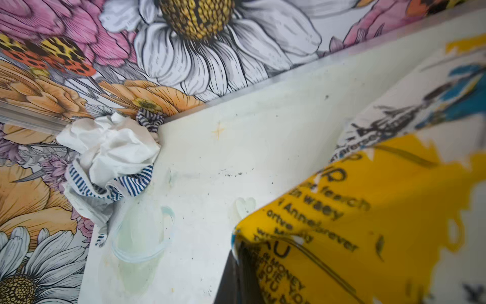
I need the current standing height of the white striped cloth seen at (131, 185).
approximately 0.112 meters

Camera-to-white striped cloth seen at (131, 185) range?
approximately 0.403 meters

